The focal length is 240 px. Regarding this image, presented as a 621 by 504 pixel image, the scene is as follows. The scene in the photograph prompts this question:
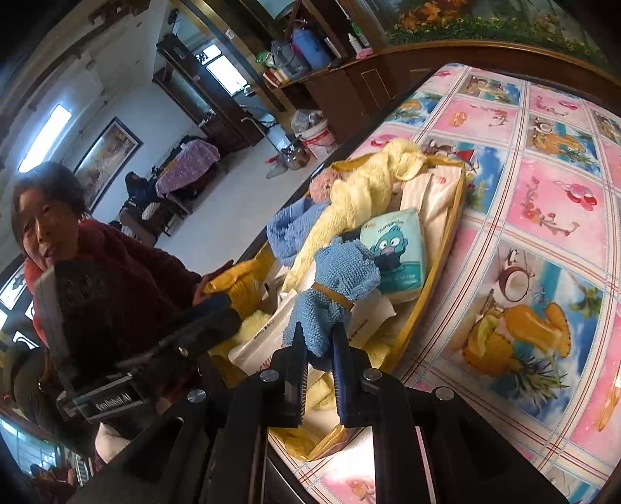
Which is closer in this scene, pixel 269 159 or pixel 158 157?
pixel 269 159

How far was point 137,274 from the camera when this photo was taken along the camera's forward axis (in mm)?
475

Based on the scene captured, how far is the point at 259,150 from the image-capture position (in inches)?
121.28

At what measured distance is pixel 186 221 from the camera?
3.208 m

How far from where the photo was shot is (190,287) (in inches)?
26.97

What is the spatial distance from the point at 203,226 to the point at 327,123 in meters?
1.888

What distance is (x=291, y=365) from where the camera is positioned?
0.281ft

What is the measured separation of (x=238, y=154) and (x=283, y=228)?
3.992 m

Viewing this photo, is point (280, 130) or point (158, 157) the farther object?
point (158, 157)

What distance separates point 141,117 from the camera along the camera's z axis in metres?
3.032

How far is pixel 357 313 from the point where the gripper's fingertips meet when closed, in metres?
0.036

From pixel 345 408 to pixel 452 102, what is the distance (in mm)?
480

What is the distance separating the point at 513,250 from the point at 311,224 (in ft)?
0.655

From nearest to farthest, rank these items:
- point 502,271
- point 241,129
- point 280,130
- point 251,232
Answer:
1. point 502,271
2. point 251,232
3. point 280,130
4. point 241,129

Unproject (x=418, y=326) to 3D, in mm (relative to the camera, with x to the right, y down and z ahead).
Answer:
(85, 50, 182)

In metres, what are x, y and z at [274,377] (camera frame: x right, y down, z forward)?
(-0.015, 0.039, 0.077)

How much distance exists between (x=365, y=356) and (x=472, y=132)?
0.355 metres

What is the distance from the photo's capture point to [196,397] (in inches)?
2.47

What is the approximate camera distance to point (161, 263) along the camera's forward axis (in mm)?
636

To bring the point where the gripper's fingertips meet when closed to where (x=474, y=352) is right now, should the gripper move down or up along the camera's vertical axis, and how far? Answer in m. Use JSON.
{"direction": "down", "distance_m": 0.030}

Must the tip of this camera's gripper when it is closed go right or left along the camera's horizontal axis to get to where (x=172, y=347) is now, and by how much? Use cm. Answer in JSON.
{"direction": "left", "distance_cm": 8.3}

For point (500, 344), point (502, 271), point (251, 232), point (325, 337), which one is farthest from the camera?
point (251, 232)

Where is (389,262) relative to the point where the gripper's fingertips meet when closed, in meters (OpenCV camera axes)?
(0.052, -0.039, 0.040)

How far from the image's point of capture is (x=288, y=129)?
2119 mm

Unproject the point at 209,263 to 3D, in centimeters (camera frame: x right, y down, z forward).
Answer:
(-101.8, -3.1, 210.0)

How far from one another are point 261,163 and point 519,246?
297.0 cm

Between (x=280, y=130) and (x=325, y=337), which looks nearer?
(x=325, y=337)
